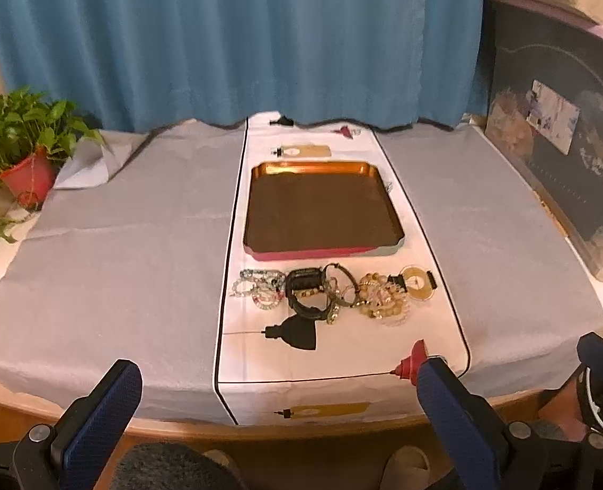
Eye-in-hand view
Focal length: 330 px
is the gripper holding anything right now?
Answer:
no, the grippers at the bottom are open and empty.
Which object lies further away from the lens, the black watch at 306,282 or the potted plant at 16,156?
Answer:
the potted plant
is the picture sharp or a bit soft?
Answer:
a bit soft and grainy
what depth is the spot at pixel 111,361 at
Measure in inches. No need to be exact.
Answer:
14 inches
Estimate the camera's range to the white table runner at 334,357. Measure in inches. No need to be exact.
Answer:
15 inches
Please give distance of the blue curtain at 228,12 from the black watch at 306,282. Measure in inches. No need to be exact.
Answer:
24 inches
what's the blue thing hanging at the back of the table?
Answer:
a curtain
